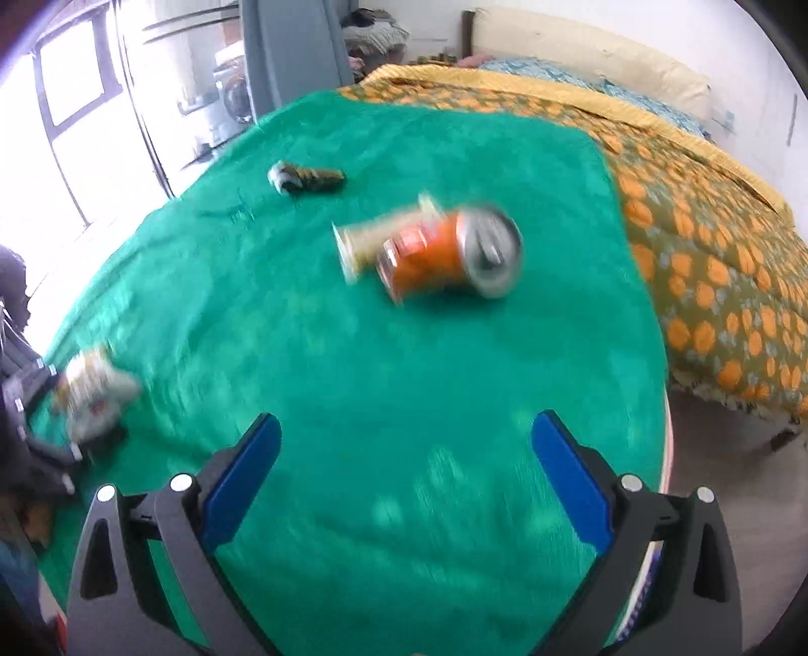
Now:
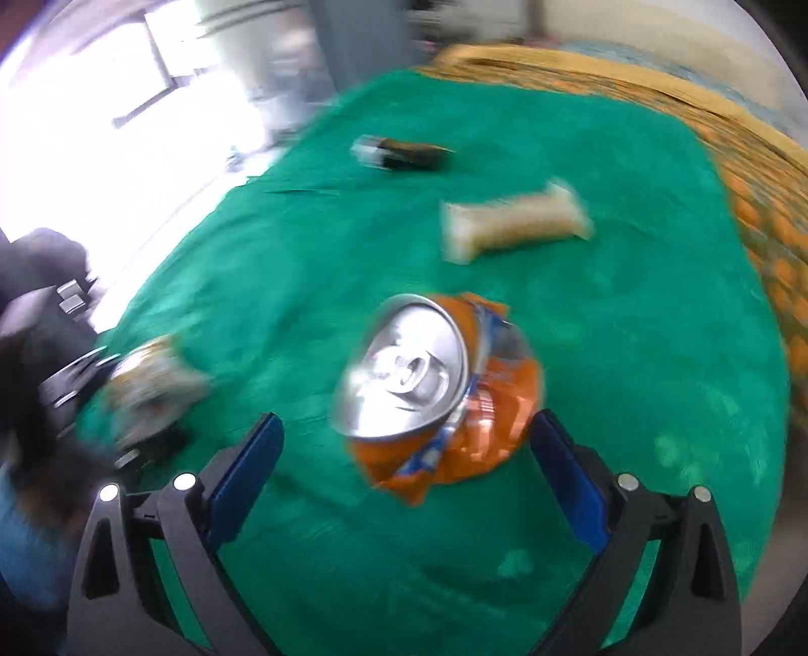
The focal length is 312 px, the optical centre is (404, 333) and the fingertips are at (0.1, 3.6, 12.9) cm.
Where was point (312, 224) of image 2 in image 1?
[223, 245]
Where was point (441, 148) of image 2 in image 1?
[337, 172]
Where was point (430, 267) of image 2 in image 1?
[325, 281]
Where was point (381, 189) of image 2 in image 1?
[284, 211]
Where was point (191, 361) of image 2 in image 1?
[124, 367]
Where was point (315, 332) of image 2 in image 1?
[225, 338]
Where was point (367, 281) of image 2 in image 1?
[270, 293]
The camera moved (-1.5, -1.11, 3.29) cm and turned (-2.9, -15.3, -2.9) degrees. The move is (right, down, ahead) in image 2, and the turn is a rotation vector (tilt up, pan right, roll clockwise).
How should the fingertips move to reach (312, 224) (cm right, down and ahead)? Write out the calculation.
In image 1: (223, 245)
Lens distortion: too large to triangulate
Depth ≈ 26.7 cm
Right of the camera ≈ -8.5 cm
Down from the camera ≈ -10.1 cm
From the fingertips = (right, down, depth) − fingertips = (-8.5, -10.1, 26.7) − (0.1, 3.6, 12.9) = (-8.6, -13.7, 13.8) cm
Would the fingertips close on that exact spot? no
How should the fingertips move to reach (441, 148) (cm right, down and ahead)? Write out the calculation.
In image 1: (337, 172)
Lens distortion: too large to triangulate
Depth ≈ 25.0 cm
Right of the camera ≈ 3.4 cm
Down from the camera ≈ -17.1 cm
From the fingertips = (right, down, depth) − fingertips = (3.4, -17.1, 25.0) − (0.1, 3.6, 12.9) = (3.3, -20.7, 12.1) cm
Would the fingertips close on that exact spot? no
